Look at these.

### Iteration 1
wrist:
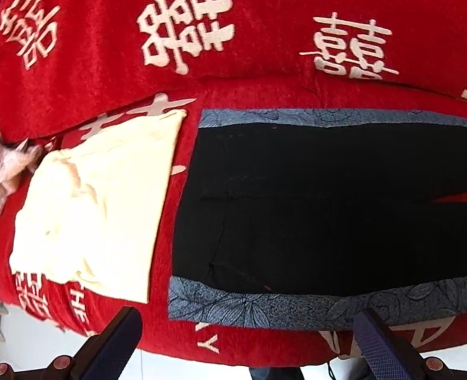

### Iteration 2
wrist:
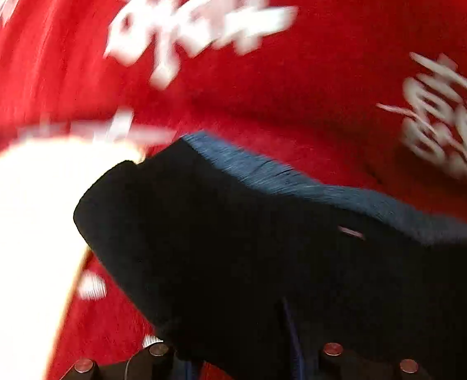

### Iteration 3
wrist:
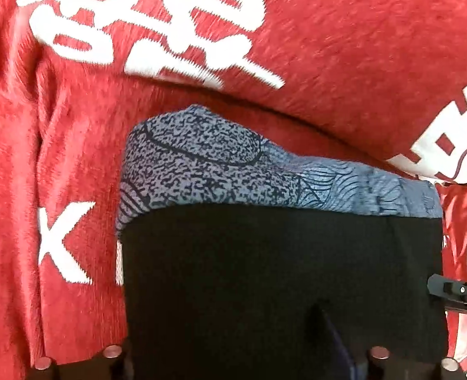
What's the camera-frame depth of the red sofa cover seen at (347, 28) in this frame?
Around 13.2 cm.
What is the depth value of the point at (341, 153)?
Around 24.8 cm.
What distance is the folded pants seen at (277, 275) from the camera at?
Around 10.0 cm.
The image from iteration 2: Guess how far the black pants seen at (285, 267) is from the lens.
Around 14.6 cm.
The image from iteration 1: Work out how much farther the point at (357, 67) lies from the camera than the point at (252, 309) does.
Around 11.9 cm.
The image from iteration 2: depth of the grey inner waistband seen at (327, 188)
Around 18.7 cm.
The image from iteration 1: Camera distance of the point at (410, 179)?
Around 32.3 cm.
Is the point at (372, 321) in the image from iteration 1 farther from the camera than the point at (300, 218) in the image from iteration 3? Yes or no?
No.
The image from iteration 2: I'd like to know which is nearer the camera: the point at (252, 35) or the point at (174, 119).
The point at (252, 35).
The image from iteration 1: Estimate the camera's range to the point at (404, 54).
Around 35.8 cm.
